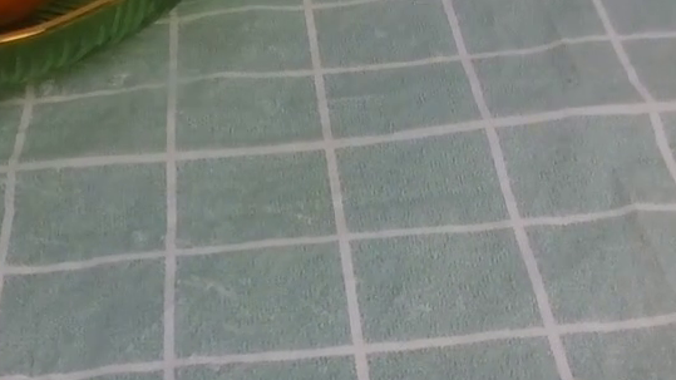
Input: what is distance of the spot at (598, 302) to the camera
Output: ~299 millimeters.
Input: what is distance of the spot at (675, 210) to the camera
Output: ~323 millimeters.
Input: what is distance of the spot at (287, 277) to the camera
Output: ~308 millimeters.
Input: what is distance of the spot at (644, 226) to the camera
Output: ~319 millimeters.
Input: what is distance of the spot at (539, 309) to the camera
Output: ~297 millimeters.
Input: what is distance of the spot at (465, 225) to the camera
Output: ~321 millimeters.
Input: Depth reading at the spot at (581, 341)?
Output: ~289 millimeters.
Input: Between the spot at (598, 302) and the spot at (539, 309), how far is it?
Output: ~15 millimeters.
